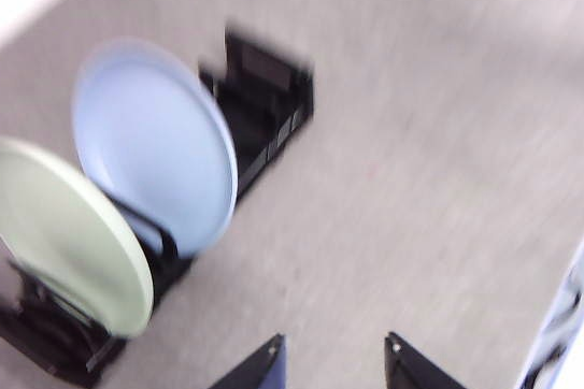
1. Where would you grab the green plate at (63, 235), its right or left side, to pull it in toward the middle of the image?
right
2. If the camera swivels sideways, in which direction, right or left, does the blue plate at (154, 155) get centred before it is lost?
left
